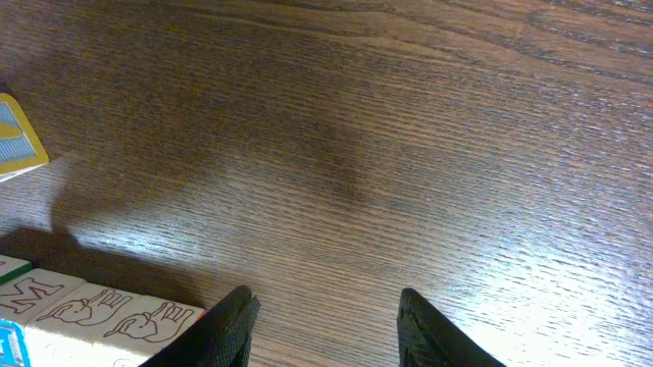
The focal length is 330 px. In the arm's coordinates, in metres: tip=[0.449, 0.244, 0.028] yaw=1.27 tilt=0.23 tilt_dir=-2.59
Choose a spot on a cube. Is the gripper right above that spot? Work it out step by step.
Cube: pixel (31, 294)
Where the gripper would land: (339, 249)
Gap right in the image: about -0.133 m
Gap up in the image: about -0.028 m
Image right, in the arm's axes = (cos(yaw), sin(yaw)) = (cos(1.27), sin(1.27)) = (0.296, 0.955)
Image up, in the arm's axes = (-sin(yaw), cos(yaw)) = (-0.955, 0.296)
Move = gap right * image right + gap up * image up = -0.133 * (0.296, 0.955) + (-0.028) * (-0.955, 0.296) = (-0.013, -0.135) m
New position = tip + move = (0.449, 0.244) + (-0.013, -0.135) = (0.436, 0.109) m
Distance to move = sqrt((-0.013)^2 + (-0.135)^2) = 0.136 m
Lined up (within 0.02 m)? 0.136 >= 0.02, so no
